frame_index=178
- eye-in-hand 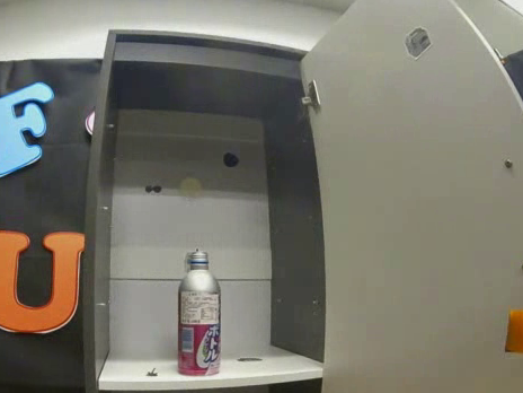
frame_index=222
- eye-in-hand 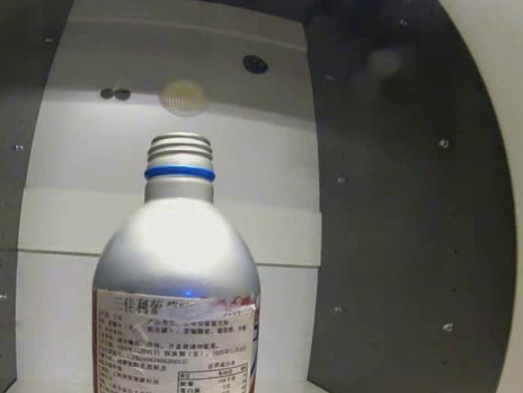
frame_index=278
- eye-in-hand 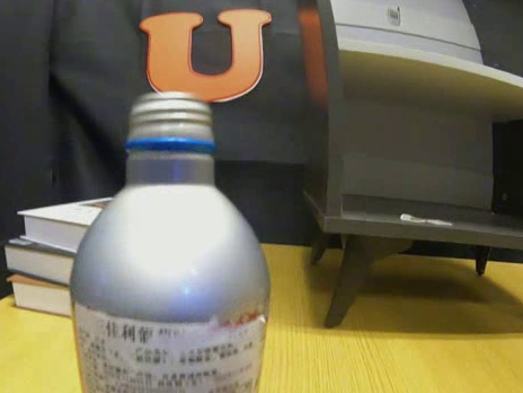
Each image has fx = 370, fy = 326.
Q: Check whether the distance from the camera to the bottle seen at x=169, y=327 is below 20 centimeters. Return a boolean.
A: true
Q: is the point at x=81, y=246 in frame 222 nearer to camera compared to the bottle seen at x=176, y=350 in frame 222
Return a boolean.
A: false
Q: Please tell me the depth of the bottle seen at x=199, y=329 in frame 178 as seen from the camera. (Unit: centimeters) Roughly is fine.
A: 44
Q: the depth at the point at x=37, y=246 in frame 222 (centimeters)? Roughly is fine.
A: 32
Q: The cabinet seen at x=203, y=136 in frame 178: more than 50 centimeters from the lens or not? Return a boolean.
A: true
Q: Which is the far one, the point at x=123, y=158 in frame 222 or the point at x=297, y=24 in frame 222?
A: point at x=297, y=24 in frame 222
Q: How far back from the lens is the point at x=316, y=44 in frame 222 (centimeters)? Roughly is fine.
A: 49
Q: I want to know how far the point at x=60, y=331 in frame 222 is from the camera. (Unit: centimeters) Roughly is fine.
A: 31
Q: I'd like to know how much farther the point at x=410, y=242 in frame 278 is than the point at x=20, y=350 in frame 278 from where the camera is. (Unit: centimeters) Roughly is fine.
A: 11
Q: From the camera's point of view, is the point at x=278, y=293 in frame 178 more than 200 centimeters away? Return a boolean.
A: false
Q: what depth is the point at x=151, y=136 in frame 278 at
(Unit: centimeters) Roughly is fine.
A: 9
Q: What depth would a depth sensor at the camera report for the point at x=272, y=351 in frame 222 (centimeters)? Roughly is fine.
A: 39
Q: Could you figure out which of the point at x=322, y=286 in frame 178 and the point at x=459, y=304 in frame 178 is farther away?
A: point at x=322, y=286 in frame 178
